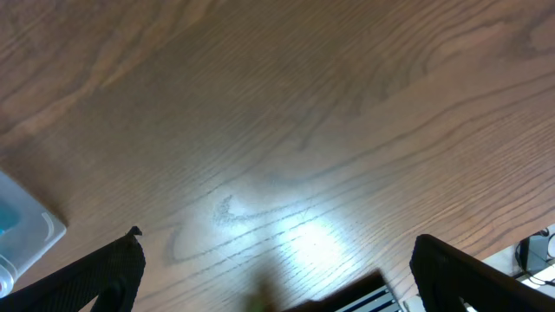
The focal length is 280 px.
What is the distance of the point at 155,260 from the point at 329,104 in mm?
297

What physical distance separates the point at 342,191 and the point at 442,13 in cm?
22.6

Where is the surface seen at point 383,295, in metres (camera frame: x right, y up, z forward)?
(0.146, -0.189, 0.376)

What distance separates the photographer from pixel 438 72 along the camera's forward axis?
31.5cm

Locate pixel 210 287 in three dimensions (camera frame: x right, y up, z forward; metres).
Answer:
(-0.087, -0.180, 0.380)

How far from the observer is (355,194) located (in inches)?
13.81

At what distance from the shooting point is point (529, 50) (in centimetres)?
31.2

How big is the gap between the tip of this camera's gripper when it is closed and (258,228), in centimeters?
27.1

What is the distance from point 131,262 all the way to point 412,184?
33.9 cm

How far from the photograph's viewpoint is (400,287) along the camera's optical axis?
15.33 inches

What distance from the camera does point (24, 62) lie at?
11.76 inches

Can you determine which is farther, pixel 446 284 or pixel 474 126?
pixel 474 126

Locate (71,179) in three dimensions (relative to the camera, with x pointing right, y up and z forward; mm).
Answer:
(-244, -30, 334)

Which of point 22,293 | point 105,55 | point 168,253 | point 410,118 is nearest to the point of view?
point 22,293

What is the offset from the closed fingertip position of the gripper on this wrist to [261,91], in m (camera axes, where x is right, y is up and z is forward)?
(-0.015, 0.106, 0.220)

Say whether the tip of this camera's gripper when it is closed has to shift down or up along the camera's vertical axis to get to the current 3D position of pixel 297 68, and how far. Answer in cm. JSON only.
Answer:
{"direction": "up", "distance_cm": 13.0}

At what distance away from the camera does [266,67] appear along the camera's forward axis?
1.011 ft

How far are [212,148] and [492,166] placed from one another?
0.344 metres

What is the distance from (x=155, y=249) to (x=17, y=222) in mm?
167

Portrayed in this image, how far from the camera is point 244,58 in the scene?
1.001ft

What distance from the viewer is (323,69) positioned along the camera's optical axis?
311 mm

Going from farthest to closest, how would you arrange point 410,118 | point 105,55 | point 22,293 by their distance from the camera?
point 410,118 → point 105,55 → point 22,293

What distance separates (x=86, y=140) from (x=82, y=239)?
0.131m

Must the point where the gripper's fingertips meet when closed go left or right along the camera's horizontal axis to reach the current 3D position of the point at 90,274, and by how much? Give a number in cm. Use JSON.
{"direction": "left", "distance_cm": 4.7}

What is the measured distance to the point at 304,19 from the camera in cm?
29.7

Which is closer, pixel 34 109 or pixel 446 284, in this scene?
pixel 446 284
